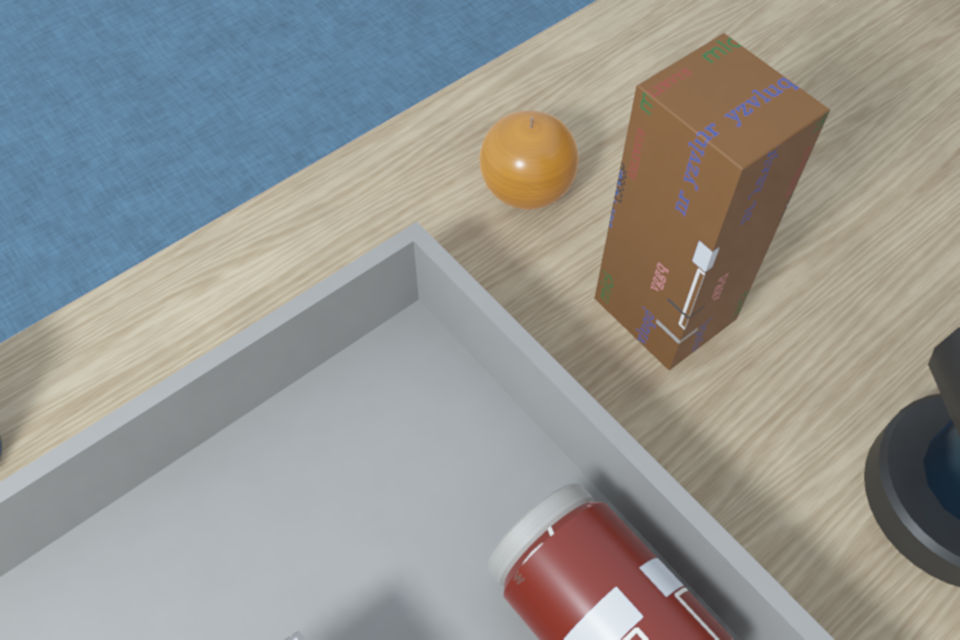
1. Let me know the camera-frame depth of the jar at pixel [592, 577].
19.5 in
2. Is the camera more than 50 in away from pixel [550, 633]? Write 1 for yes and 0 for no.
0
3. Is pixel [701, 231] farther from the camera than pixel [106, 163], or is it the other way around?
Pixel [106, 163]
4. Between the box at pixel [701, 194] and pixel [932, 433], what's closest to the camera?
The box at pixel [701, 194]
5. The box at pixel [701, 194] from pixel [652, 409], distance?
7.2 in
